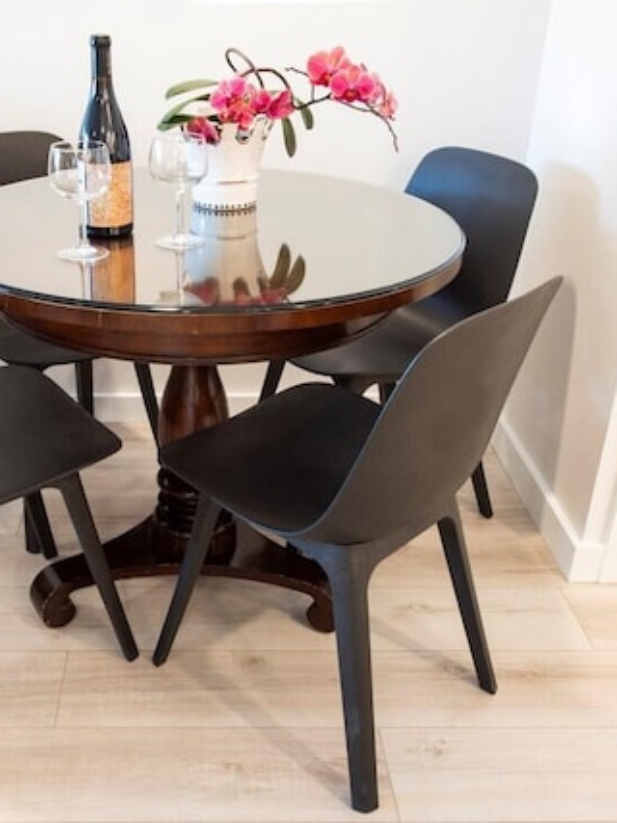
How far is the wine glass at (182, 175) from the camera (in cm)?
144.5
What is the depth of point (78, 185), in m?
1.393
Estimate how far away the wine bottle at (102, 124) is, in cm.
149.5
